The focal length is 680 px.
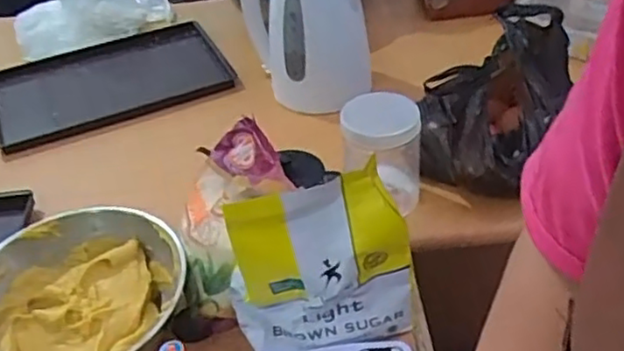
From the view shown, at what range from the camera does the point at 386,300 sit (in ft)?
2.134

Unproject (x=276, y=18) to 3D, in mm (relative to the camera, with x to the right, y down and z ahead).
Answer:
(-48, -218, 936)

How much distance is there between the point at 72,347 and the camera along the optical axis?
676 mm

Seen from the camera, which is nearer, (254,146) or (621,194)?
(621,194)

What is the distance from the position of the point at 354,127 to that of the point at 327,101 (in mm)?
351

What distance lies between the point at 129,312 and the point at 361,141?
307mm

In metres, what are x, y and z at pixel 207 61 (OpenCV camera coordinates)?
(-0.184, -0.202, 1.195)

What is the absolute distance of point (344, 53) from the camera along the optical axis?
1036 mm

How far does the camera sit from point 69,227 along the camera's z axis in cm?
74.8

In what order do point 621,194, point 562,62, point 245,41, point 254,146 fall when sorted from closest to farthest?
point 621,194, point 254,146, point 562,62, point 245,41

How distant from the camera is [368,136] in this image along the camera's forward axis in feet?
2.439

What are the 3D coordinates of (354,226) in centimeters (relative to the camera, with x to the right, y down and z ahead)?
(3.7, 4.4, 59.2)

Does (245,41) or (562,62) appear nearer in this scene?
(562,62)

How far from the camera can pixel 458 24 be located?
4.016 ft

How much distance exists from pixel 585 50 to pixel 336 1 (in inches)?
15.63

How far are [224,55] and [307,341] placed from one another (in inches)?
25.62

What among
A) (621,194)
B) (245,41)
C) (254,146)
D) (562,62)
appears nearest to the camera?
(621,194)

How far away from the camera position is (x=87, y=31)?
123.3cm

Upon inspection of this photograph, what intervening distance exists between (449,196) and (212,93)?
1.409ft

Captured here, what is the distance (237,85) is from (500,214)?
484mm

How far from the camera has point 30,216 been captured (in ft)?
2.935

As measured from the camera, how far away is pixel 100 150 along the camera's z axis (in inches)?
39.62
